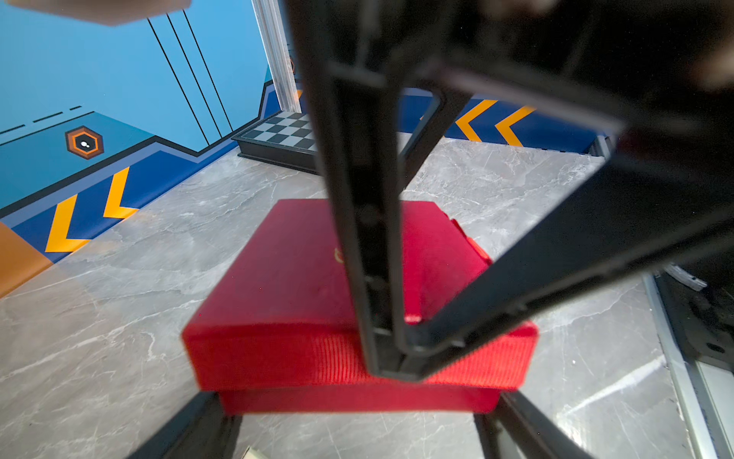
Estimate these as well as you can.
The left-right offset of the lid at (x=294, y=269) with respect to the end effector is 20 millimetres left.
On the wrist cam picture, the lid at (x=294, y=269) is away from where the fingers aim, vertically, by 41 millimetres up.
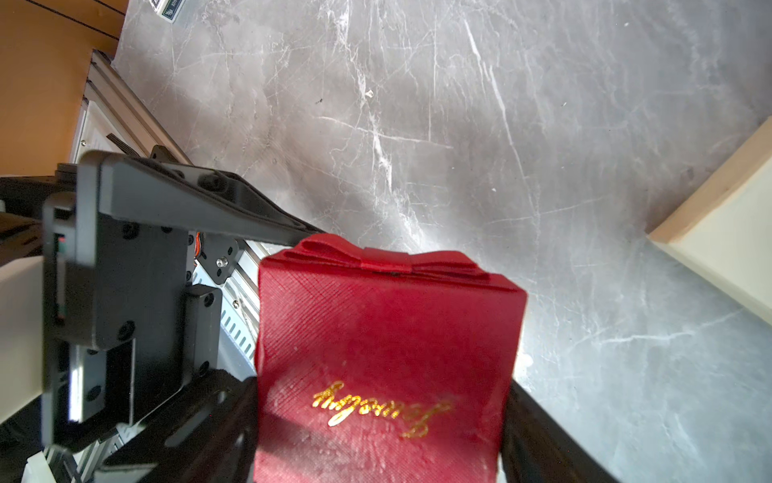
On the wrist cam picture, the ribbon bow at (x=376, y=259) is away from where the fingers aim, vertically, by 42 millimetres up.
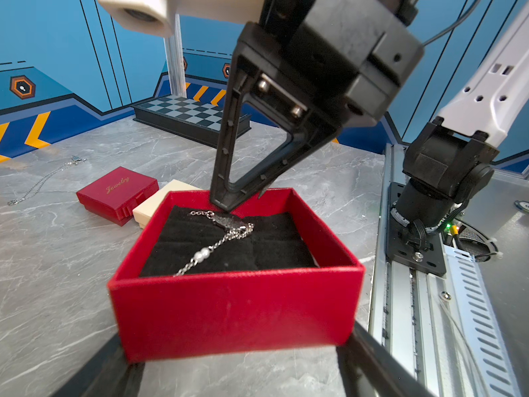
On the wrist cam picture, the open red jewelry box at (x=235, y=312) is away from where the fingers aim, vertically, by 27 millimetres up.
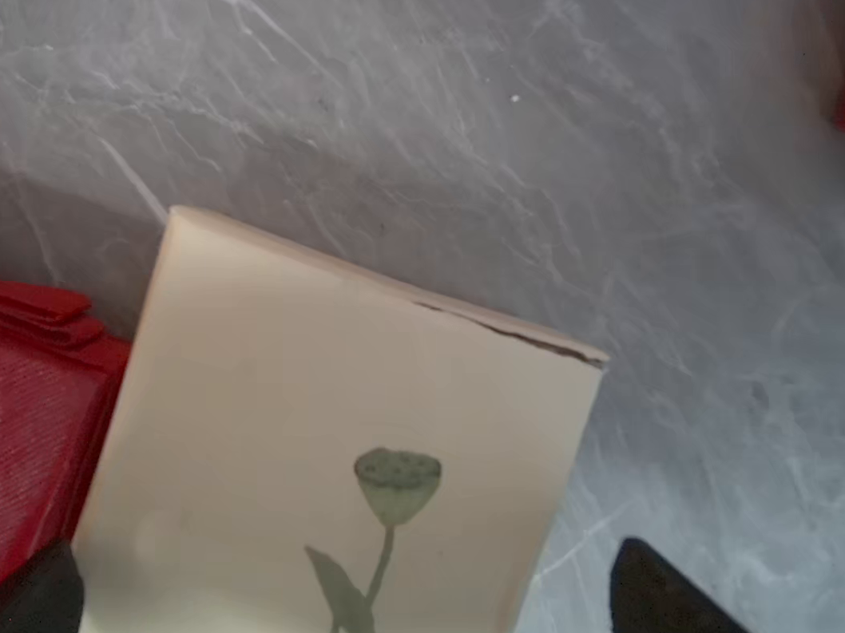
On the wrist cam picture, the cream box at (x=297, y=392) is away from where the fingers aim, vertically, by 23 millimetres up.
